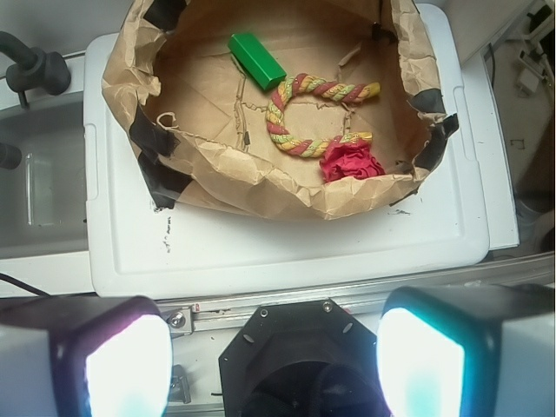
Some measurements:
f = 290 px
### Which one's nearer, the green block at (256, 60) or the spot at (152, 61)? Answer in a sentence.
Between the green block at (256, 60) and the spot at (152, 61), the one more in the foreground is the spot at (152, 61).

